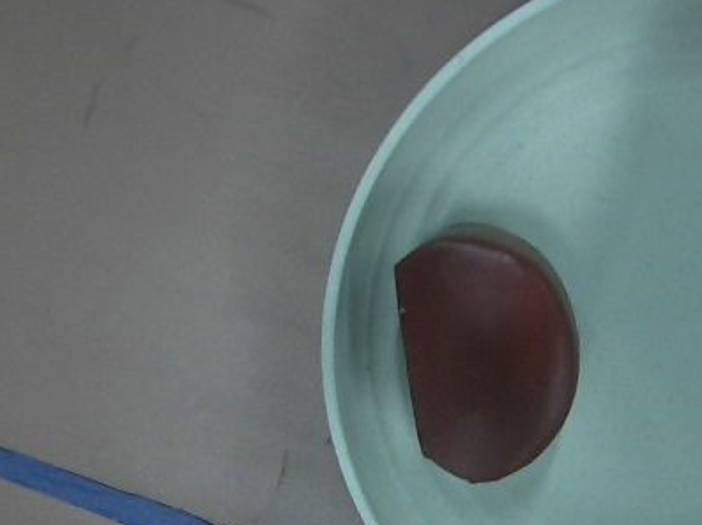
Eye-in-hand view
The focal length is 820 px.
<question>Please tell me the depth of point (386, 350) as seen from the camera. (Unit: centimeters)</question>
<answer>22.4 cm</answer>
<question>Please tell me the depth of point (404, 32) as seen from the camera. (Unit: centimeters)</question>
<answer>21.9 cm</answer>
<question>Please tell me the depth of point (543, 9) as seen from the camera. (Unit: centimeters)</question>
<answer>18.7 cm</answer>
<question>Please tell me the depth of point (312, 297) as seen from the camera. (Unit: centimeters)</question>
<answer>23.6 cm</answer>
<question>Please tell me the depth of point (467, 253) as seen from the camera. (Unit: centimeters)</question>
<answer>18.9 cm</answer>
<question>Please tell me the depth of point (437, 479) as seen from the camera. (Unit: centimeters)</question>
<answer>22.9 cm</answer>
